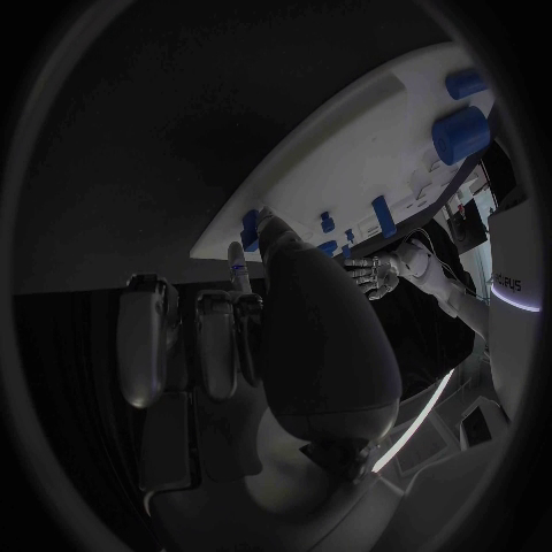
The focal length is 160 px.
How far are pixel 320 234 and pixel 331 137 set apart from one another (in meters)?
0.171

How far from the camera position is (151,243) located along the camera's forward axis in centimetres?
12.4

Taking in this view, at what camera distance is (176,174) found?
8.0 cm

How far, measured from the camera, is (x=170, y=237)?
0.131m

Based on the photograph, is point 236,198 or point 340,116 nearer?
point 340,116

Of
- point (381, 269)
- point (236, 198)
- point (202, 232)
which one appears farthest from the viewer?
point (381, 269)

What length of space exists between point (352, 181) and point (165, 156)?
135 mm

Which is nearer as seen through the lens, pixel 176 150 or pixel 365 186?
pixel 176 150

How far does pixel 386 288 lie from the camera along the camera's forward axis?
383 mm

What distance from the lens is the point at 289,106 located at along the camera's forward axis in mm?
66

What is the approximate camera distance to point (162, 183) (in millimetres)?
80

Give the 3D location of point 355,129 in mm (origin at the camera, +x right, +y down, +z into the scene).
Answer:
(47, -67, 65)

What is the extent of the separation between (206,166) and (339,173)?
93mm

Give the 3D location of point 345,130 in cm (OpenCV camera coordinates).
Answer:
(4.0, -6.4, 6.5)

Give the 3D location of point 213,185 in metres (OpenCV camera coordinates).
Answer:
(-0.043, -0.053, 0.101)

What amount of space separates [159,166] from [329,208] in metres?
0.143

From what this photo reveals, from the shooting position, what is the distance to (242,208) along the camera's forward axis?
12.5cm

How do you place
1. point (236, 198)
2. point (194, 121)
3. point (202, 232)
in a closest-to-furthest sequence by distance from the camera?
point (194, 121), point (236, 198), point (202, 232)

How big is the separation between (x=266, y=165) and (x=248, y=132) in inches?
0.88

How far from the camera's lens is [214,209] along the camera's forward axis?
0.123 metres

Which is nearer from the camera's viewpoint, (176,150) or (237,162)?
(176,150)

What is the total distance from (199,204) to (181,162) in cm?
3.7

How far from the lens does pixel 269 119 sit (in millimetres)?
71
